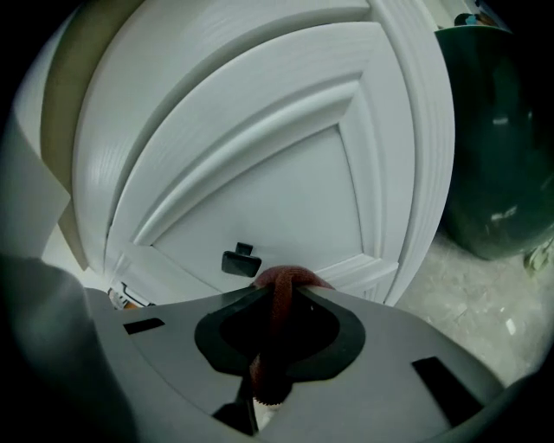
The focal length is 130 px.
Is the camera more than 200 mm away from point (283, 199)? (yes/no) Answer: no
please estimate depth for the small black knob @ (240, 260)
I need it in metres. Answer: 0.105
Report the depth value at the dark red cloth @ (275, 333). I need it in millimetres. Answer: 82
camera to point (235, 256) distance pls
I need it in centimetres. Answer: 10.3
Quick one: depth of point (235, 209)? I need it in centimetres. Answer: 8.2
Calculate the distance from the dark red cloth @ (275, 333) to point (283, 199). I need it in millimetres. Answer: 100
